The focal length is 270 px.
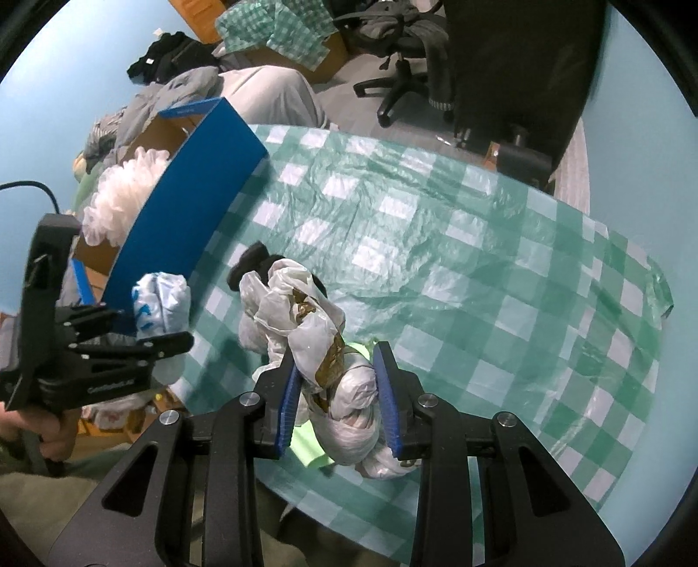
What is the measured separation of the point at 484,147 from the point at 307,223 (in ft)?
3.612

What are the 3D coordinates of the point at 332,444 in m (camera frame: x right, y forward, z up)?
(-0.002, 0.104, -0.072)

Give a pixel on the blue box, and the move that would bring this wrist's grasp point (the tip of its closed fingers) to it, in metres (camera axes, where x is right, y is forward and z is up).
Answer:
[196,192], offset (-0.168, 0.146, 0.144)

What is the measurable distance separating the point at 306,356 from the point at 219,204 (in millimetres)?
286

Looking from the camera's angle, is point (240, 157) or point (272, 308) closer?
point (272, 308)

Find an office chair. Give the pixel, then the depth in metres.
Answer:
[406, 74], 1.053 metres

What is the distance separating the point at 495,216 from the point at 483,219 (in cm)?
1.4

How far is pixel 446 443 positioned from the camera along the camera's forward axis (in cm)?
5.7

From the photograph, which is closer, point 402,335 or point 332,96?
point 402,335

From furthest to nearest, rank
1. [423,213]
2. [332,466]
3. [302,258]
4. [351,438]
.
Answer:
1. [302,258]
2. [423,213]
3. [332,466]
4. [351,438]

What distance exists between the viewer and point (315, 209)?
0.283 m

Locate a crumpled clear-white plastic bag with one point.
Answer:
[306,323]

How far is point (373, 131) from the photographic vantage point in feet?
3.933

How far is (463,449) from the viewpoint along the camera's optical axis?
0.054 metres

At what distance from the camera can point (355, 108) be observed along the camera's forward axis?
1295 millimetres

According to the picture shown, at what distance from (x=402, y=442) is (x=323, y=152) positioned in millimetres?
317

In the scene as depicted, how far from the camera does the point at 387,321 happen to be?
22.6 cm

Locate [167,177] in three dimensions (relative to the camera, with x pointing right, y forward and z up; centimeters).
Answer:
(-18.3, 23.1, 11.4)

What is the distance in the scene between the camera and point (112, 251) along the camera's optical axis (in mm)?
349

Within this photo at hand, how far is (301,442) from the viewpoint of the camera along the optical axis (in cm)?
18.9
